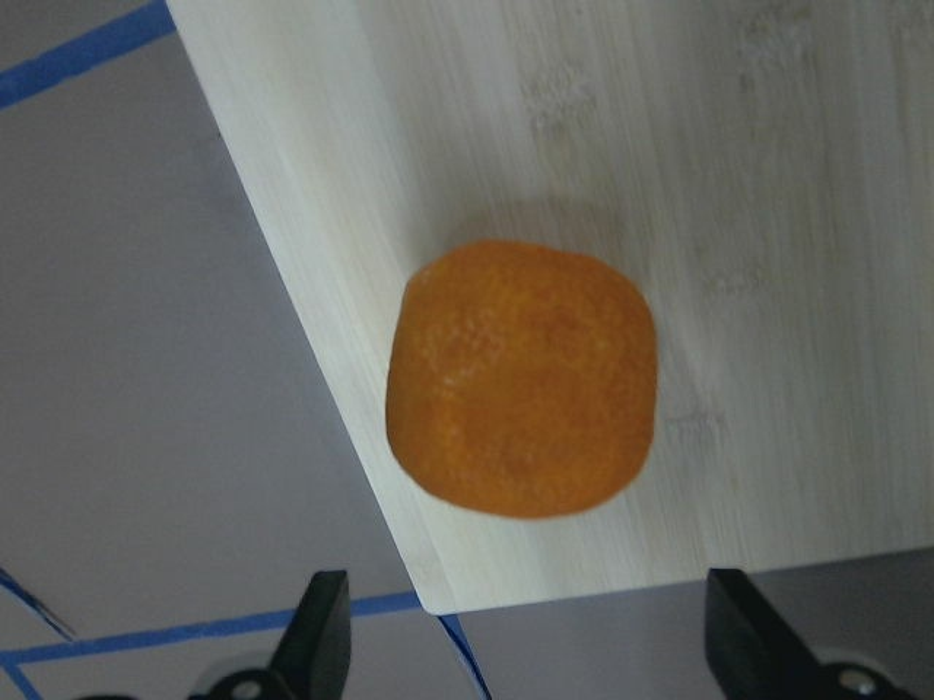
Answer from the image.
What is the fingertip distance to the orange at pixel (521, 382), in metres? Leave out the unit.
0.05
